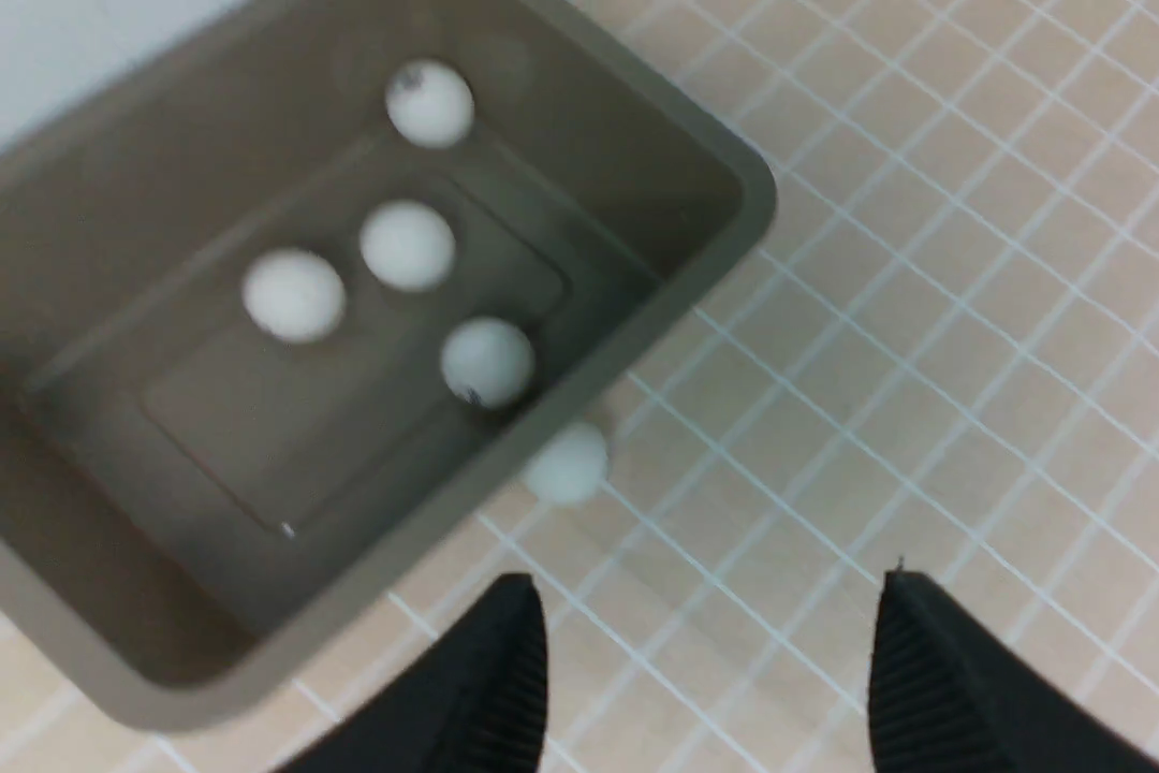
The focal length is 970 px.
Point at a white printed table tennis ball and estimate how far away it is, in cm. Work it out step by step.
Location: (293, 286)
Endpoints: (273, 336), (314, 254)
Apparent span = sqrt((314 - 273)^2 + (336 - 254)^2) = 92 px
Physical span ≈ 4.0 cm
Depth = focal length * physical span / apparent span = 970 * 4.0 / 92 = 42.2 cm
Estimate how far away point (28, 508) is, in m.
0.342
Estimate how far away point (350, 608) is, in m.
0.315
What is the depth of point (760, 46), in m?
0.534
